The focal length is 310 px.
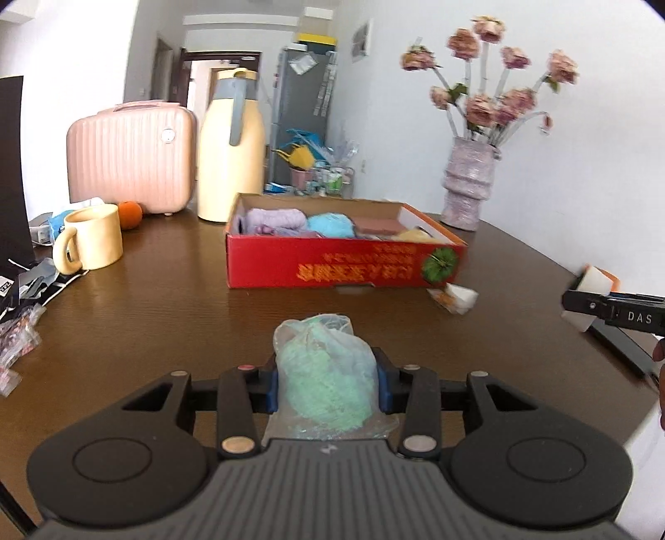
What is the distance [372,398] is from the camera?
10.1 cm

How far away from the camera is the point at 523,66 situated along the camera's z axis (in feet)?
1.48

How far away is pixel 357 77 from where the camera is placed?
6.860ft

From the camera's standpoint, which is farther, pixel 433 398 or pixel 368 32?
pixel 368 32

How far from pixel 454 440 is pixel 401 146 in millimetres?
1602

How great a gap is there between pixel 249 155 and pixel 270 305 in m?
0.34

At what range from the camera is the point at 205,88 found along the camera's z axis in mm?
3911

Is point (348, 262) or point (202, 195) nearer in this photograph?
point (348, 262)

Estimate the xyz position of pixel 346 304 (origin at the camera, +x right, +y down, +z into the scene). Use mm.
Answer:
(19, 33, 372)

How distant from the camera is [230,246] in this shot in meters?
0.34

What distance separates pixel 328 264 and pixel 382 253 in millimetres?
71

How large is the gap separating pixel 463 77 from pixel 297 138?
2.01 meters

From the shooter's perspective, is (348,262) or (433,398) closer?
(433,398)

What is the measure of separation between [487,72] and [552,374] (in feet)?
3.40

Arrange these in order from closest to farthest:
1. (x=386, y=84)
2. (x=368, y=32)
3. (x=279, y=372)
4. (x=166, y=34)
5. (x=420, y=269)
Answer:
1. (x=279, y=372)
2. (x=420, y=269)
3. (x=386, y=84)
4. (x=368, y=32)
5. (x=166, y=34)

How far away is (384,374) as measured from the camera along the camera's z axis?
0.327 ft

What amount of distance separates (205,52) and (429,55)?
4.58 m

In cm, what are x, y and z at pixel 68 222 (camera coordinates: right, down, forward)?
(-37.8, -7.8, 32.3)

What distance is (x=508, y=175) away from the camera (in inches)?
32.49

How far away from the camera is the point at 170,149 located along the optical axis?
1.726ft

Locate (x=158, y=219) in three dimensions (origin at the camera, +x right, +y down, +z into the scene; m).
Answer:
(-0.360, -0.119, 0.571)

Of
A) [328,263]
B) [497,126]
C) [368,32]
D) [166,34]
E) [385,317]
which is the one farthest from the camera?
[166,34]

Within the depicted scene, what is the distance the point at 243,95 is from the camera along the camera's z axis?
459 mm
